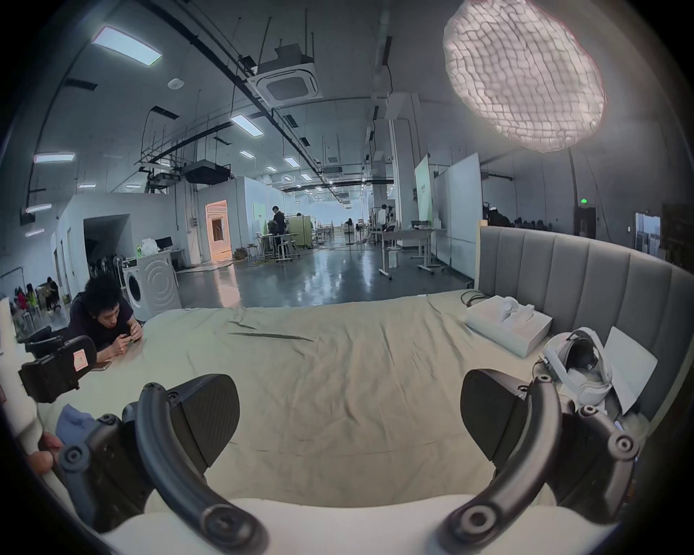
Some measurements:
Input: The point at column 336, row 122 and the point at column 426, row 179: distance, in m? A rough figure will do. Return JSON.
Output: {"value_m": 4.4}
Input: The point at column 398, row 131 and the point at column 316, row 189: distance, in m? A rough figure will do. Return JSON.
Output: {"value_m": 3.4}
Input: The point at column 498, row 200 and the point at column 226, row 141: distance, in m? A rough figure will do. Return JSON.
Output: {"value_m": 9.6}
Input: What's the z-distance of the point at column 498, row 200 from the camera, in m? A rough figure will do. Return JSON.
Output: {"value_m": 5.5}
Input: What is the depth value of the point at column 336, row 122, in m? A rough figure will do. Return JSON.
Output: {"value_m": 5.7}
Input: What's the range from the camera to the point at column 426, row 179, in m? A rough figure will do. Return JSON.
Output: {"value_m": 3.6}
